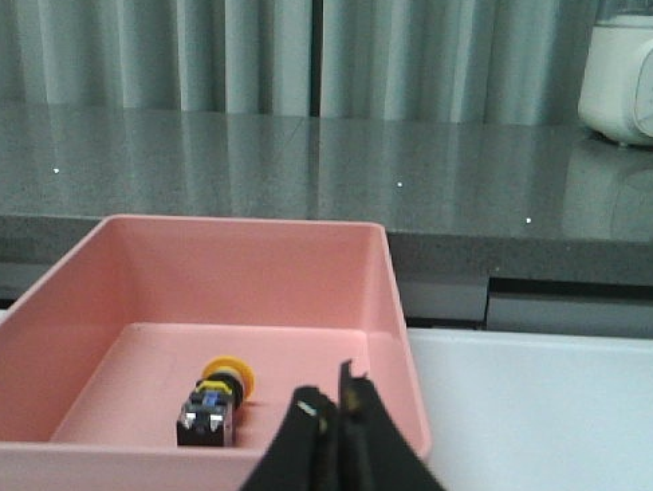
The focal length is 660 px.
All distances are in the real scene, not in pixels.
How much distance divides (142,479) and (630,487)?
1.002 feet

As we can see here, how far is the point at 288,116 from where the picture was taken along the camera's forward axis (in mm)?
1206

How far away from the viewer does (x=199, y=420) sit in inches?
15.97

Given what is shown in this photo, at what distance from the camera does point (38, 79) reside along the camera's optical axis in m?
1.21

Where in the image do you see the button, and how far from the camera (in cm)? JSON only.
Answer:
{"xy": [216, 403], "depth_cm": 41.9}

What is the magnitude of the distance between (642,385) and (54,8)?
42.36 inches

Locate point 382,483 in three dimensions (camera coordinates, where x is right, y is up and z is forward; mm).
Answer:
(7, -29, 80)

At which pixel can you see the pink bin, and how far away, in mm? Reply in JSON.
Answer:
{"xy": [141, 486], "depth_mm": 286}

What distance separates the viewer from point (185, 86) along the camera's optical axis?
3.863 ft

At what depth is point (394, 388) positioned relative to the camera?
1.276 ft

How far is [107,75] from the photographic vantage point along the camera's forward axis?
121.0cm

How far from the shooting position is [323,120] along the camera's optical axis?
1110 millimetres

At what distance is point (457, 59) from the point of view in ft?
3.75

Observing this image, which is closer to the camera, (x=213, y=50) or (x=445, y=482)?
(x=445, y=482)

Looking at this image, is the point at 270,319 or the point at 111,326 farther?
the point at 270,319

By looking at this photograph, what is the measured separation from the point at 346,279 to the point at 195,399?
0.20 m

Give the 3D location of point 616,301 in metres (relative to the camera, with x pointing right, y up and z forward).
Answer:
(0.266, -0.051, 0.612)

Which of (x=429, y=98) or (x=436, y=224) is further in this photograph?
(x=429, y=98)

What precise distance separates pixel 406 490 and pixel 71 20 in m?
1.25
